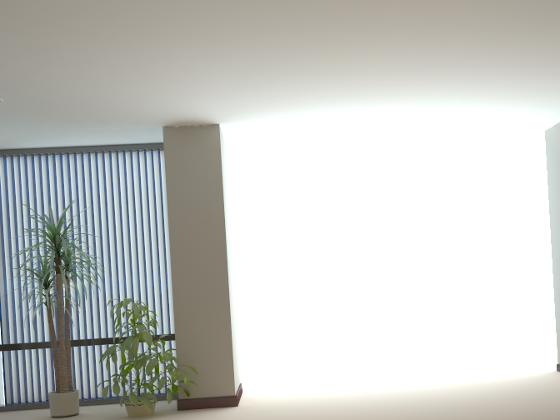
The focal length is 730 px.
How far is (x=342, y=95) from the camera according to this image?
715cm

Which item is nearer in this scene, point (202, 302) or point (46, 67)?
point (46, 67)

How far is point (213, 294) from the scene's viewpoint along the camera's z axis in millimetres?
7916

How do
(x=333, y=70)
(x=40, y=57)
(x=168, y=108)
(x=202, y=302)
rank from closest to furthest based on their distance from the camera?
1. (x=40, y=57)
2. (x=333, y=70)
3. (x=168, y=108)
4. (x=202, y=302)

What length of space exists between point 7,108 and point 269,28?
10.1 ft

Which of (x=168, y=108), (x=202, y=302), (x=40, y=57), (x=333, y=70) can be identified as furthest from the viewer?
(x=202, y=302)

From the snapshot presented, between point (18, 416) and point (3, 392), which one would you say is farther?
point (3, 392)

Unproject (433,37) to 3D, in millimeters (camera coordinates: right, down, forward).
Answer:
(1159, -1285, 5623)

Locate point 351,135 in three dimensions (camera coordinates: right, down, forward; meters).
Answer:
(0.87, -0.89, 8.99)

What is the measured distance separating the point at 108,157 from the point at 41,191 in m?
0.89

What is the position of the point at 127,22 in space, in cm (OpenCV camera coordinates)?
(-100, -122, 512)

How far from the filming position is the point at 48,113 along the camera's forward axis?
7395 millimetres

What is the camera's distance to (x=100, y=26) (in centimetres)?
517

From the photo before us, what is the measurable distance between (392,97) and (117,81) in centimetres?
261

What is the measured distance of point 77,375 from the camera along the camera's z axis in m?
8.76

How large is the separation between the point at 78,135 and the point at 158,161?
3.46 ft

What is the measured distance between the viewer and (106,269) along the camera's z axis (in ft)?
29.2

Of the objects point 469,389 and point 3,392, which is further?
point 3,392

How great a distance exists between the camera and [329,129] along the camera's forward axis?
28.3 feet

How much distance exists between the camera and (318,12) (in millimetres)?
5056

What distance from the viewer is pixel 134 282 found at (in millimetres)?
8885

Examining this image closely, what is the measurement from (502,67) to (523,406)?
3085 millimetres

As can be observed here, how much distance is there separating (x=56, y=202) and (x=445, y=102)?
4686mm
